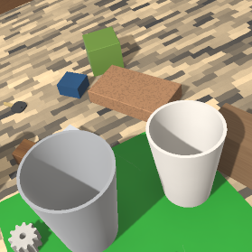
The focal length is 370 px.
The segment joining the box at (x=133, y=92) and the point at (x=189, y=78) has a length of 9 cm.
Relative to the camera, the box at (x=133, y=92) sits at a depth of 51 cm.
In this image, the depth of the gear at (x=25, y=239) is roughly 39 cm.
